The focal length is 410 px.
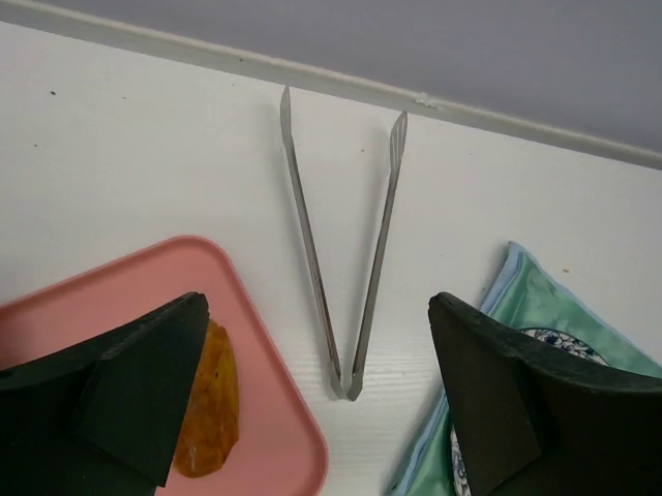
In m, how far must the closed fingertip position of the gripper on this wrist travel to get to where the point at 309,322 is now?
0.19

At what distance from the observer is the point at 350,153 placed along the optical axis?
397 mm

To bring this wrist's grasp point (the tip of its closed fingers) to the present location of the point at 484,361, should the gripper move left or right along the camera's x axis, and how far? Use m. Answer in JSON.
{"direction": "right", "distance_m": 0.042}

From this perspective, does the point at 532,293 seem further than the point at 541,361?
Yes

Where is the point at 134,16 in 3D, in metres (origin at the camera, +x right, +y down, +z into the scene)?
(-0.188, -0.224, 0.377)

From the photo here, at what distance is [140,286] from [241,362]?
0.309 ft

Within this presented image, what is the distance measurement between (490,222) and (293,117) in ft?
0.76

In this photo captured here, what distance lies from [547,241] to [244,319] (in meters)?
0.34

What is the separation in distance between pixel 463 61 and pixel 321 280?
28.0 centimetres

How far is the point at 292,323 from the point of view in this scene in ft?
1.08

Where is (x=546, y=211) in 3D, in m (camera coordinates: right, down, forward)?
(0.243, -0.049, 0.459)

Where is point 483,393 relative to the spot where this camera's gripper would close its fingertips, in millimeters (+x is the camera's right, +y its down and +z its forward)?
(42, 17, -54)

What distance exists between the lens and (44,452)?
0.218 ft

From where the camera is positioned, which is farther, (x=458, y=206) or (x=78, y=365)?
(x=458, y=206)

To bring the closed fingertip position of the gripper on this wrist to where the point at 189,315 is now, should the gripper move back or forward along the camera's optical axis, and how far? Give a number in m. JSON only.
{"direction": "back", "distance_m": 0.018}

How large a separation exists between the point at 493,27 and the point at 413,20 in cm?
7.7

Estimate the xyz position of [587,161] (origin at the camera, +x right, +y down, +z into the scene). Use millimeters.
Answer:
(321, -117, 509)

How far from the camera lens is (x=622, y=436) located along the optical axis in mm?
54

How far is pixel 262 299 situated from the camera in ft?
1.07

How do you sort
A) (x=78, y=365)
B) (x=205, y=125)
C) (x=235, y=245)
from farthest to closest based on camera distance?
(x=205, y=125)
(x=235, y=245)
(x=78, y=365)

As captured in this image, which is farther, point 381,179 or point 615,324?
point 615,324

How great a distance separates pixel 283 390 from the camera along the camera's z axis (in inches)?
12.18

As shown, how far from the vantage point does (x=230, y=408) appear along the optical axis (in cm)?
27.9

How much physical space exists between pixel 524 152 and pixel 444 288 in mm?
217

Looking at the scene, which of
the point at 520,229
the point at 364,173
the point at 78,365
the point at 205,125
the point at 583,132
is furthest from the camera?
the point at 583,132

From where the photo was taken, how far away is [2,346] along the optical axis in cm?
26.2

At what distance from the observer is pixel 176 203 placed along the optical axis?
32.8 cm
